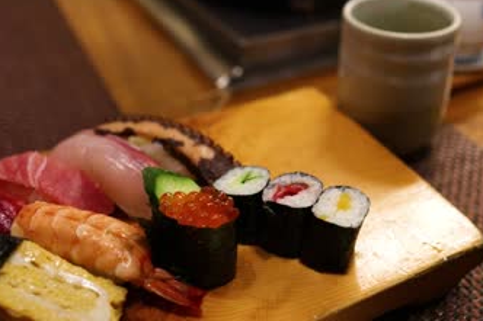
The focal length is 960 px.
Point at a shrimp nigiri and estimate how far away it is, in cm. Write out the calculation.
Pixel: (102, 249)
Edges: (22, 209), (202, 297)
Apparent span = √((202 - 22)² + (297 - 209)²) = 200 px
Real span ≈ 9.2 cm
Depth = focal length · real span / apparent span = 960 · 9.2 / 200 = 44.2 cm
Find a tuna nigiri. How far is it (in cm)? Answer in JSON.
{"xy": [48, 182], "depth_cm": 48.1}
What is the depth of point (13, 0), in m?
0.782
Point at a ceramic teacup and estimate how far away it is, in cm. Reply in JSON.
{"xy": [397, 66], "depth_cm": 53.9}
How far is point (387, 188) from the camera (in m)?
0.510
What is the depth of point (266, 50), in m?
0.682
